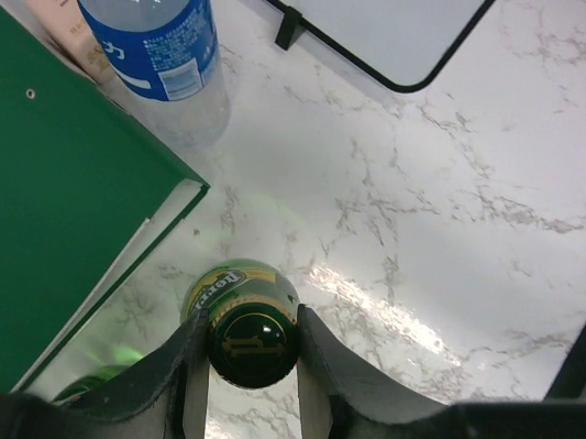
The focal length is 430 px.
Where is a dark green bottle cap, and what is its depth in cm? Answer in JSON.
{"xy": [254, 352], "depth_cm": 12.5}
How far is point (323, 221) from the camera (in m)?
0.35
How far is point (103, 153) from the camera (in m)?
0.28
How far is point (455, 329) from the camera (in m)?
0.35
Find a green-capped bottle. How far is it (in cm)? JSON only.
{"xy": [251, 302], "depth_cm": 12.8}
